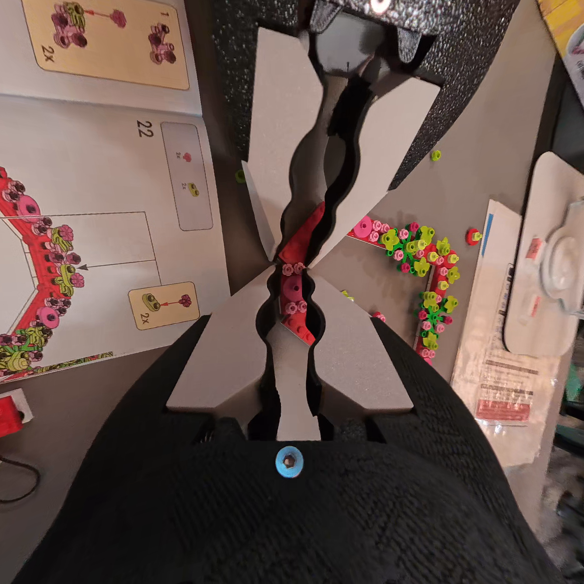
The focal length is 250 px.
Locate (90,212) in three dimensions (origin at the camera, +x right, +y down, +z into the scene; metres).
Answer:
(-0.095, -0.037, 0.116)

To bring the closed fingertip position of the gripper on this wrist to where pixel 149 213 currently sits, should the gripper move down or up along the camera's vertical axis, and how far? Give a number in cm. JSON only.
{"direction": "up", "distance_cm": 2.7}

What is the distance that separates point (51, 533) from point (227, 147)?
0.531 feet

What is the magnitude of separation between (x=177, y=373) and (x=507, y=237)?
33.2cm

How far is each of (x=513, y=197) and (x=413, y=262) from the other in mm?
171

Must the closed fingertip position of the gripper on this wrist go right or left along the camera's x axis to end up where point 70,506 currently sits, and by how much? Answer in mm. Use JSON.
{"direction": "left", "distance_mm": 43}

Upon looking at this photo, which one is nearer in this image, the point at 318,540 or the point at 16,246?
the point at 318,540

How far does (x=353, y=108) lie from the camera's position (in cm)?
9.9

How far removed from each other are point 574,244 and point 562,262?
31 millimetres

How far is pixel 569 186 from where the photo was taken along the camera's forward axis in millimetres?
292

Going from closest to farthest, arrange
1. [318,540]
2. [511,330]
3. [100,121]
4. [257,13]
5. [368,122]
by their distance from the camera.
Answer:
[318,540], [257,13], [368,122], [100,121], [511,330]

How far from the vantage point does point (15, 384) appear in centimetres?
11.6

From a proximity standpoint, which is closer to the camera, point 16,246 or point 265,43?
point 265,43

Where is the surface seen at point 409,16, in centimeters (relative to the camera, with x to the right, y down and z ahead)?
(3.5, -8.1, 7.2)

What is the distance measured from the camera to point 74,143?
0.367 ft

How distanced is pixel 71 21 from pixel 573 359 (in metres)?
3.416

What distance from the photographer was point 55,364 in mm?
121

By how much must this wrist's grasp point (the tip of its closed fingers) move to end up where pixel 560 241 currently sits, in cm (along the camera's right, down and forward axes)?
(30.9, -4.4, 12.8)

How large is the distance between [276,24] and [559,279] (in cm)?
39.2

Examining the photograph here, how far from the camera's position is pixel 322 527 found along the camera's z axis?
4.2 cm

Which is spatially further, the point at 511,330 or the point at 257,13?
the point at 511,330

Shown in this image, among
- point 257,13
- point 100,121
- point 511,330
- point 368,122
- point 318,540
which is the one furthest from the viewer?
point 511,330

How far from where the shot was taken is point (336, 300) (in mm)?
105

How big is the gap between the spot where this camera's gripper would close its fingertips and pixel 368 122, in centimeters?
8.4

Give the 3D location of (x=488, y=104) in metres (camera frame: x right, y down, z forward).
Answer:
(0.184, -0.175, 0.229)

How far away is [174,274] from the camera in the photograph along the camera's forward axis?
13.6cm

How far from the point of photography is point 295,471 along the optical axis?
5.2 cm
